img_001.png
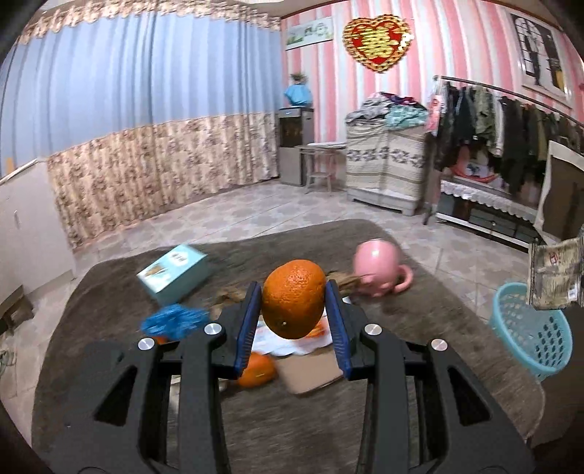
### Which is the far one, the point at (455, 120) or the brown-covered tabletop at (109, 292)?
The more distant is the point at (455, 120).

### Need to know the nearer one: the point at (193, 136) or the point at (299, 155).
The point at (193, 136) is closest.

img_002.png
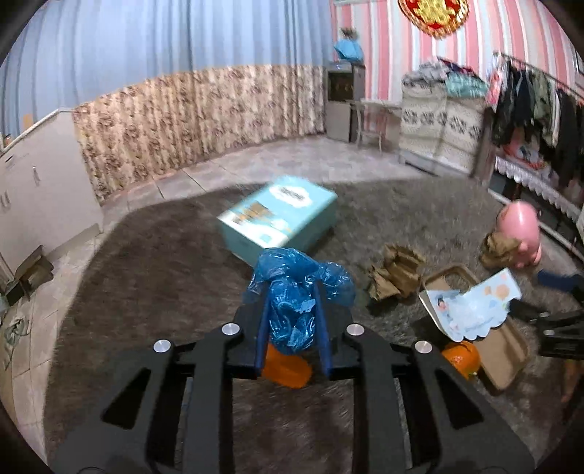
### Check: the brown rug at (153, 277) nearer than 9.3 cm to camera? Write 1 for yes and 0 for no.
0

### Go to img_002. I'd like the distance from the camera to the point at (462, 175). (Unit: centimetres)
Depth: 150 cm.

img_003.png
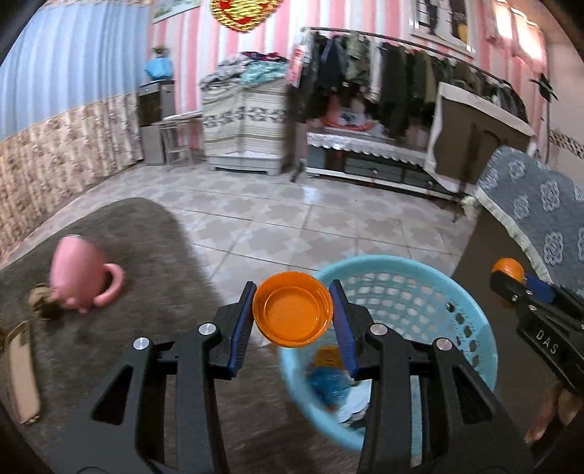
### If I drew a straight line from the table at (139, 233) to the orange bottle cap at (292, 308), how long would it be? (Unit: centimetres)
Around 29 cm, point to point.

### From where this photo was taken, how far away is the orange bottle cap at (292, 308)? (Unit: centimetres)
It's roughly 10 cm from the lens.

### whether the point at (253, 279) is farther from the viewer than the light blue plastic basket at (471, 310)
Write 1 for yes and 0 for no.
1

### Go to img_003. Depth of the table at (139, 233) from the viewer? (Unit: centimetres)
28 cm from the camera.

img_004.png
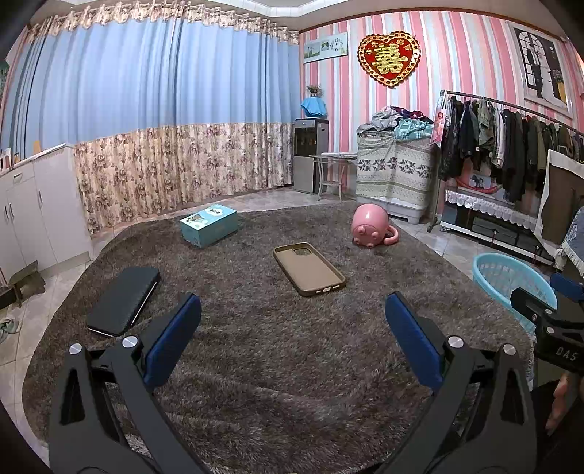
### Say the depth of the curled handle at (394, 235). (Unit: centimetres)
Estimated at 44 cm.

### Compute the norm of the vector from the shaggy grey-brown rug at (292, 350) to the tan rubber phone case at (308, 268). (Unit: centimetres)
It comes to 17 cm.

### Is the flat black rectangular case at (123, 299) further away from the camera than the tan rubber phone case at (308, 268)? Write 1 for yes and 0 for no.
0

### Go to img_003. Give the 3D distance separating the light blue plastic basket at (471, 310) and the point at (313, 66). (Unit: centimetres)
Best guess: 169 cm.

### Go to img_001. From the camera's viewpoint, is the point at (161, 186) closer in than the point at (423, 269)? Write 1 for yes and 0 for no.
0

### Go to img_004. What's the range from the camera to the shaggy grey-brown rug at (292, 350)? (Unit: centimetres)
22 cm from the camera.

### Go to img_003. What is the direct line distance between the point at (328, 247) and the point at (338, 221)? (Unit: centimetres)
My estimate is 27 cm.

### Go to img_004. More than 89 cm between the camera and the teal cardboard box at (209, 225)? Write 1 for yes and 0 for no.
0

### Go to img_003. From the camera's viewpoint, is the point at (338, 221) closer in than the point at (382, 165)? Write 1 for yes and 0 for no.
1

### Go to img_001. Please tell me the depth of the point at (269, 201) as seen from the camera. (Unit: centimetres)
It's roughly 235 cm from the lens.

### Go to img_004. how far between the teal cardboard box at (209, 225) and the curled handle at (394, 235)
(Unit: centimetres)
Close to 38 cm.

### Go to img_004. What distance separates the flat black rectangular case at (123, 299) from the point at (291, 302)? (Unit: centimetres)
It comes to 25 cm.

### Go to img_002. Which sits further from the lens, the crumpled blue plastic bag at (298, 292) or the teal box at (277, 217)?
The teal box is farther.

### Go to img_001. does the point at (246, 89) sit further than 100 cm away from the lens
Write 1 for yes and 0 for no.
1

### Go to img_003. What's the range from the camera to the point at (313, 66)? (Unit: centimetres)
I'd estimate 130 cm.

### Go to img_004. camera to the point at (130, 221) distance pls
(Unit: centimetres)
The camera is 192 cm from the point at (130, 221).

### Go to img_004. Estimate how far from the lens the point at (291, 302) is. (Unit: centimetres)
The point at (291, 302) sits about 29 cm away.

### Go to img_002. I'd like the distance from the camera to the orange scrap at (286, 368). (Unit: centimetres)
Maybe 13 cm.

